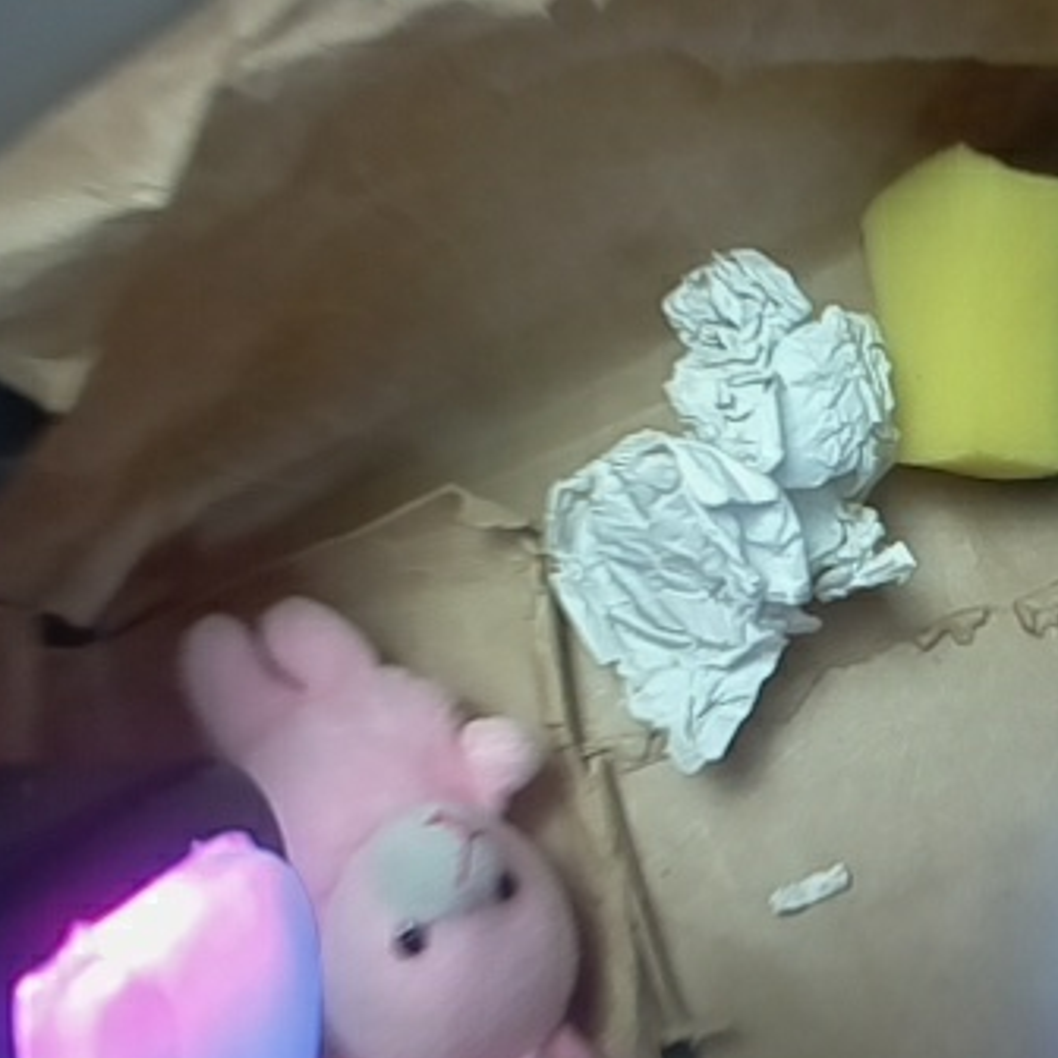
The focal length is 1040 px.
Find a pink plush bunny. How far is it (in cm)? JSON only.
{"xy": [439, 911], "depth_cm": 14.0}
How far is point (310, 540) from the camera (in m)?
0.200
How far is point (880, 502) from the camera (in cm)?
18.9
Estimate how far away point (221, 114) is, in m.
0.124
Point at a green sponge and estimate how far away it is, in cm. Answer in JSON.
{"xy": [984, 313], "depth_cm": 16.8}
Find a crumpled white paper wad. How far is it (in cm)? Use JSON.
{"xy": [732, 492], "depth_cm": 14.1}
